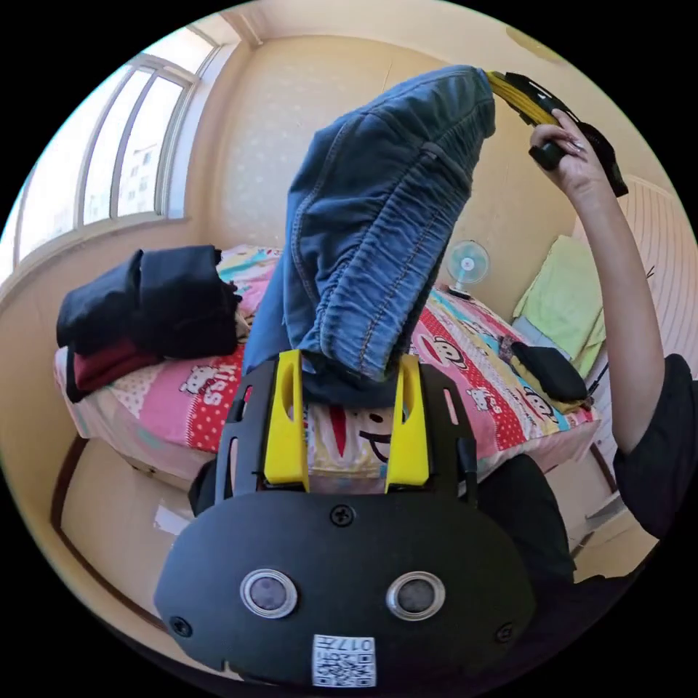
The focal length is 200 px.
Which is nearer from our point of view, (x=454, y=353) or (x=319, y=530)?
(x=319, y=530)

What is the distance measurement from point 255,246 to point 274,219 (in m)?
0.26

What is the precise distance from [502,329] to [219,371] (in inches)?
52.38

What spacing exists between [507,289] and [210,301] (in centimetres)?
231.4

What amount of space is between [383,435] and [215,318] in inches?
15.50

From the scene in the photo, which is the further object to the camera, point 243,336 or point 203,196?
point 203,196

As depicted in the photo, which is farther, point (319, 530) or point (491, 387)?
point (491, 387)

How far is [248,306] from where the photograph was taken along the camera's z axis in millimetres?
601

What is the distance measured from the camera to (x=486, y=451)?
0.34 metres

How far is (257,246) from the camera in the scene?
1.39 metres

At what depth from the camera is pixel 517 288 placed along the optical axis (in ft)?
5.33

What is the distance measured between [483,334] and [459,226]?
1095mm

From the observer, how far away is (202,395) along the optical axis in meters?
0.29

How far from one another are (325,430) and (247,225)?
1683 millimetres

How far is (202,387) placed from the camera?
0.31m

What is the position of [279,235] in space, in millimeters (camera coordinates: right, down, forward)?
(-556, -928, 1364)

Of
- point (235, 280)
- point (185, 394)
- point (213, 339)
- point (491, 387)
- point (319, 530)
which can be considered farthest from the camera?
point (235, 280)

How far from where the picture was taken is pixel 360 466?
0.30 meters

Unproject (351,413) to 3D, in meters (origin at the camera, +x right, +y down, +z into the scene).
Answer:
(-0.001, 0.098, 0.346)

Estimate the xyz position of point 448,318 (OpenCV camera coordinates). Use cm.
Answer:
(46.4, -17.9, 91.1)

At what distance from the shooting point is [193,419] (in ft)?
0.87

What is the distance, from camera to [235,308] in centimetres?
46.1

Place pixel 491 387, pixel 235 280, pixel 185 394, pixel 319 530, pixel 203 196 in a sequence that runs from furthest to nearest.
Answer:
pixel 203 196
pixel 235 280
pixel 491 387
pixel 185 394
pixel 319 530
